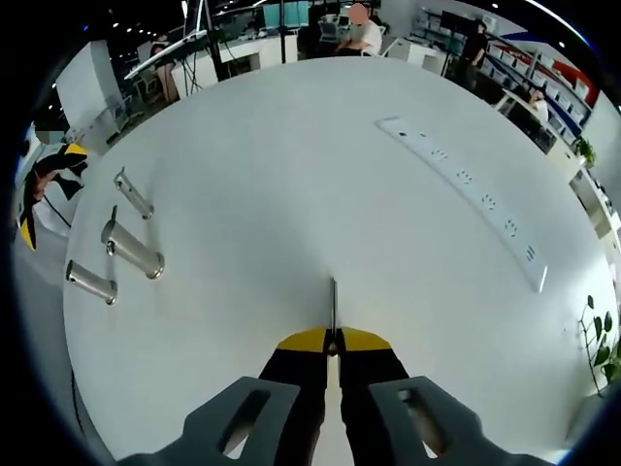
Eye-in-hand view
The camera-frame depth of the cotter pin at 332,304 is 0.13 m.
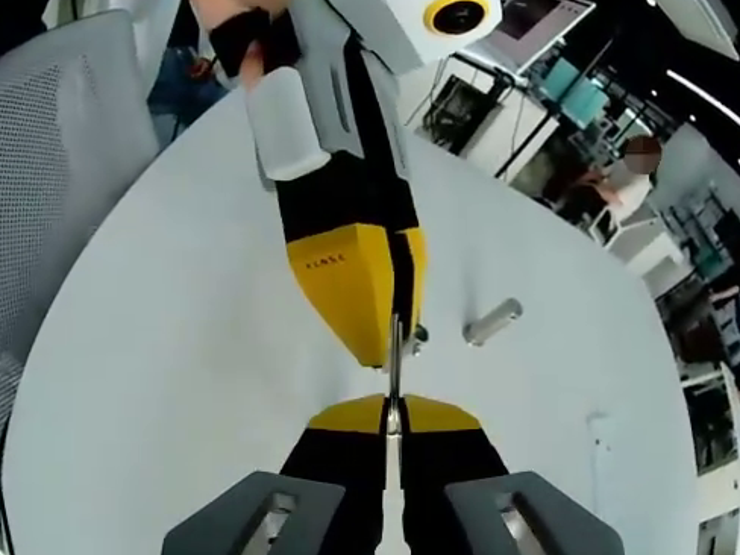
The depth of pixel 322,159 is 0.08 m.
